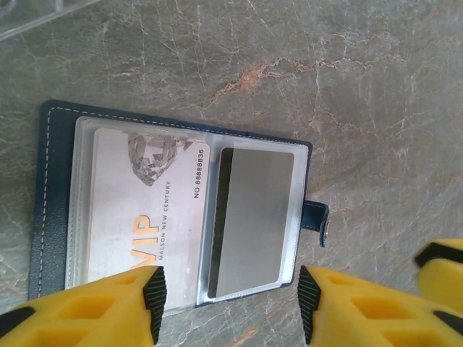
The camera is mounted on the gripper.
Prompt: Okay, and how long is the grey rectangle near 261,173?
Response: The true length of the grey rectangle near 261,173, not its pixel size, is 9 cm.

